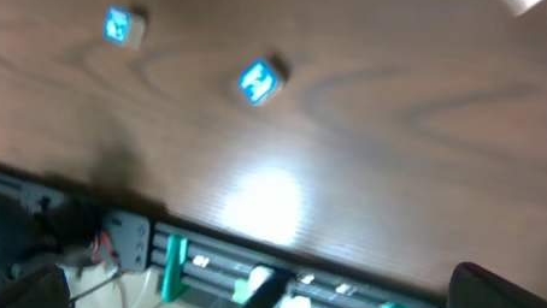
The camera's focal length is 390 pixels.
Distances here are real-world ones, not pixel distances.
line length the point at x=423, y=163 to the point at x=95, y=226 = 37.0 cm
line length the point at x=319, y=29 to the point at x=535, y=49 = 18.2 cm
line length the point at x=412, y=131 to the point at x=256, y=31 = 18.3 cm
